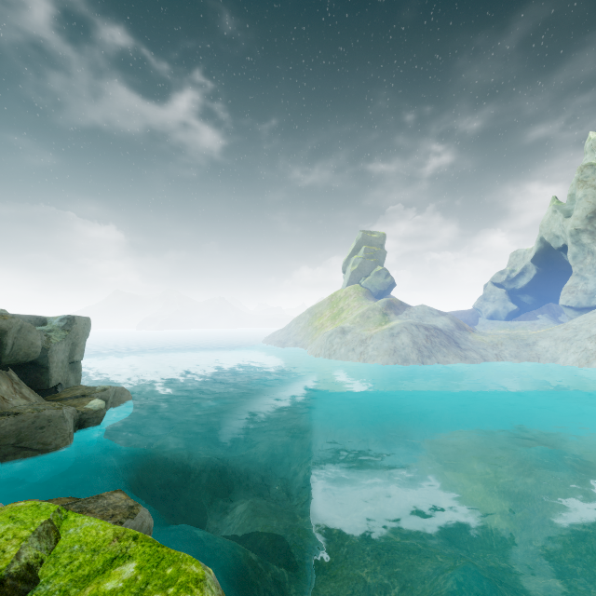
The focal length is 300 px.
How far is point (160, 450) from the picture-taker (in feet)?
73.4

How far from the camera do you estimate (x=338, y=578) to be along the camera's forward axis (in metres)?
13.3

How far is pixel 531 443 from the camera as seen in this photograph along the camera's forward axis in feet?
72.6

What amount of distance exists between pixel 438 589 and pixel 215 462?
55.7 ft

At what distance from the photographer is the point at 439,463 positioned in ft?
70.6

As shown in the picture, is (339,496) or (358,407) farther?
(358,407)

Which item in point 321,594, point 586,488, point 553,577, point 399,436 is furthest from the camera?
point 399,436

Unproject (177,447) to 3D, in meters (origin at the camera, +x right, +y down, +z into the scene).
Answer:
(-10.34, 12.81, 25.55)

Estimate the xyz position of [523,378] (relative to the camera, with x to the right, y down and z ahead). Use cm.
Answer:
(2318, 827, 3059)

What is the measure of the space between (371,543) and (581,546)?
33.6 feet

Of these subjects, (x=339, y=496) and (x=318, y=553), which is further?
(x=339, y=496)

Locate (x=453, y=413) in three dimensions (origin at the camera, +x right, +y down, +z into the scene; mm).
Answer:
(12931, 9611, 24703)

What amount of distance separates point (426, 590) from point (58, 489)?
14824 mm

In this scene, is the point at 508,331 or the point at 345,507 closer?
the point at 345,507

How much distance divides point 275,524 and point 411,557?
275 inches

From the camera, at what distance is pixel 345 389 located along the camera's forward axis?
2983 centimetres

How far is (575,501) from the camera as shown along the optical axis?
16.2 metres

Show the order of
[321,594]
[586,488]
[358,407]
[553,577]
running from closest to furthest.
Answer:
1. [321,594]
2. [553,577]
3. [586,488]
4. [358,407]

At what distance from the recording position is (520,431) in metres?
23.0

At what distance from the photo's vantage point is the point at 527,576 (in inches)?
513

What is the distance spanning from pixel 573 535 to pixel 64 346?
96.6 feet

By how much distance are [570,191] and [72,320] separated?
219 feet

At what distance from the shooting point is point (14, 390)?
13.4 m
